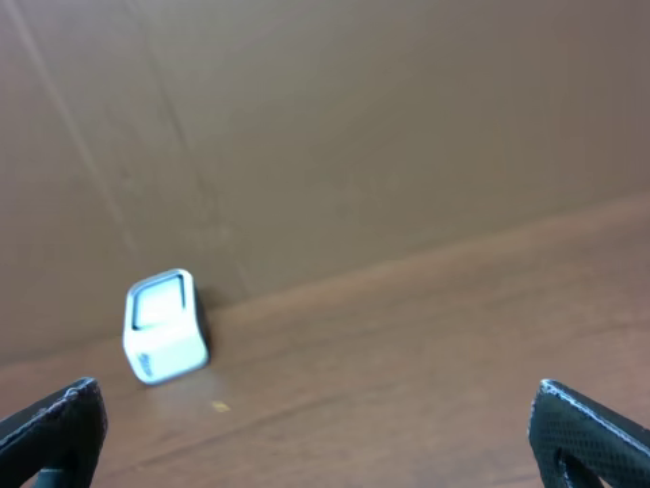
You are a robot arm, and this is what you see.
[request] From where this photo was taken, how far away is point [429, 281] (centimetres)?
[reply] about 56.2 cm
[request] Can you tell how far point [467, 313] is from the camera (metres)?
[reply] about 0.477 m
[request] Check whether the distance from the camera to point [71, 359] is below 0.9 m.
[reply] yes
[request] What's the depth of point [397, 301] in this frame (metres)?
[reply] about 0.543 m
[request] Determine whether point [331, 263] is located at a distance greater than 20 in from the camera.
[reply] yes
